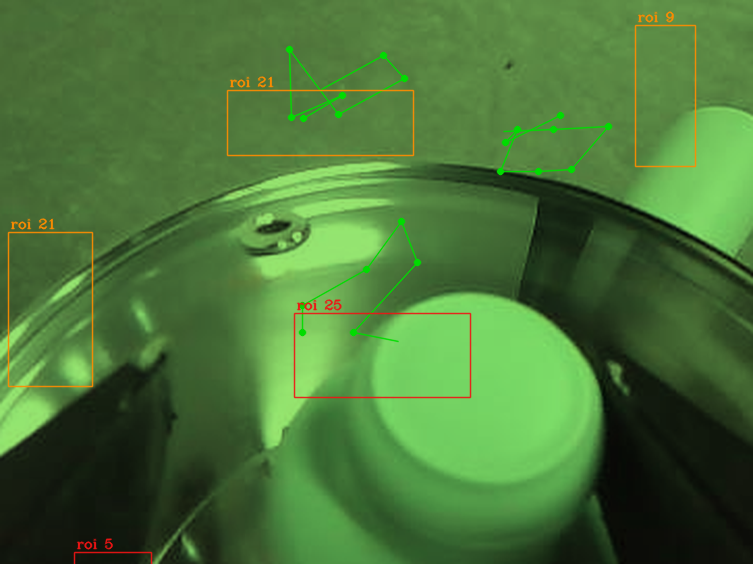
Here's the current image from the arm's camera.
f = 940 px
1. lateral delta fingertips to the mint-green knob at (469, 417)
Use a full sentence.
With respect to the gripper tips, the lateral displacement of the mint-green knob at (469, 417) is 1.0 centimetres to the right.
